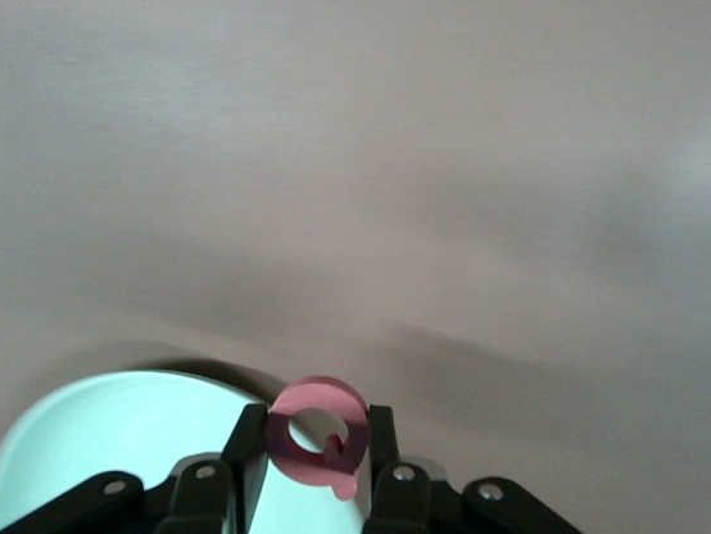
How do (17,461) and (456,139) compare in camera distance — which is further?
(17,461)

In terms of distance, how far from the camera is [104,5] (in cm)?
22.2

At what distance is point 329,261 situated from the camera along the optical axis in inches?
9.34

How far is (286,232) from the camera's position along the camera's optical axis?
237 mm

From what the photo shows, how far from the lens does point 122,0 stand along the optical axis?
0.725 ft

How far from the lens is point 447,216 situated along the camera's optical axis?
227 mm

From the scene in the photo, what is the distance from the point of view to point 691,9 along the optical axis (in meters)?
0.199

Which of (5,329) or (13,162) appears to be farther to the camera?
(5,329)

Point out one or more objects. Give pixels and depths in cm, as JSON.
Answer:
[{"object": "pale green plate", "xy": [112, 449], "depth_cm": 26.7}]

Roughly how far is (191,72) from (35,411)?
181 millimetres

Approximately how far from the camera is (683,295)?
224mm

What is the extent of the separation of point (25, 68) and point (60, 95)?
0.021 meters

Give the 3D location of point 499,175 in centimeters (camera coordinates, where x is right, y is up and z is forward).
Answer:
(6.4, 4.1, 22.1)

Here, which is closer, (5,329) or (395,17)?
(395,17)

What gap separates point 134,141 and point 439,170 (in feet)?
0.476

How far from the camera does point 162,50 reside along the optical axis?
0.735 feet

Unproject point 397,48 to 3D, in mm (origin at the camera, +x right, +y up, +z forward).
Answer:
(18, 95, 214)

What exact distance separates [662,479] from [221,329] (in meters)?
0.229
